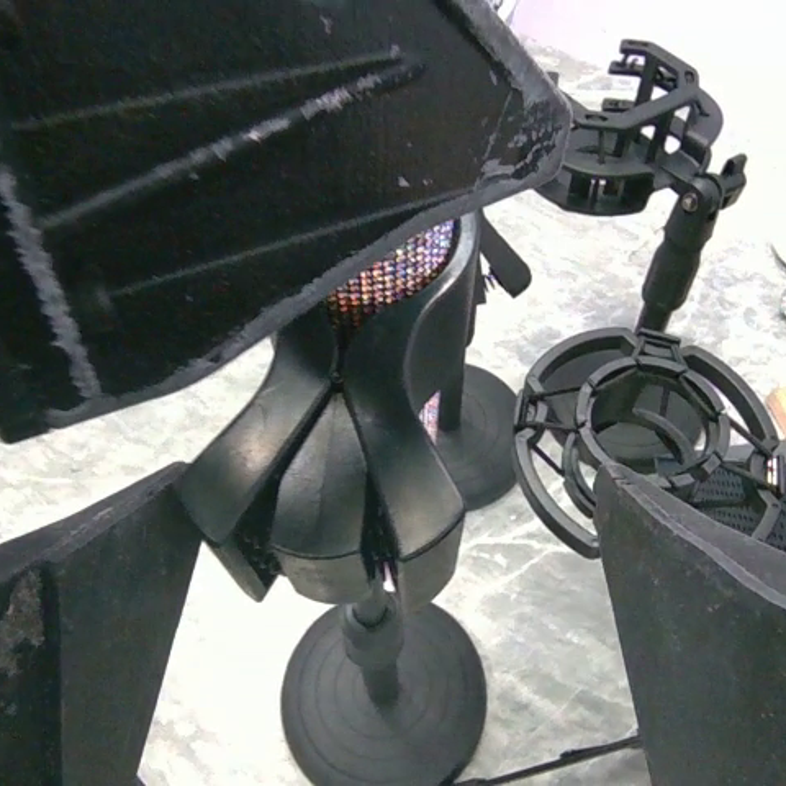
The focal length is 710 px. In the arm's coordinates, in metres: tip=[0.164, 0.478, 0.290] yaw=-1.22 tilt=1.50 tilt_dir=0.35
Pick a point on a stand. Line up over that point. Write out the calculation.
Stand: pixel (382, 703)
Going straight down, the gripper lands at: (394, 478)
Offset right in the image ≈ -0.026 m
Offset up in the image ≈ 0.014 m, ignoring height (the point only appears below the landing spot because of the viewpoint)
Image right, in the arm's axes = (cos(yaw), sin(yaw)) = (cos(-1.22), sin(-1.22)) = (0.344, -0.939)
Image up, in the arm's axes = (-sin(yaw), cos(yaw)) = (0.939, 0.344)
Move = offset right · image right + offset up · image up = -0.026 · (0.344, -0.939) + 0.014 · (0.939, 0.344) = (0.004, 0.029) m
Target = tip + move = (0.164, 0.478) + (0.004, 0.029) = (0.168, 0.507) m
Distance to move = √(0.004² + 0.029²) = 0.029 m
Lined up before the move (within 0.02 m)? 0.029 ≥ 0.02, so no
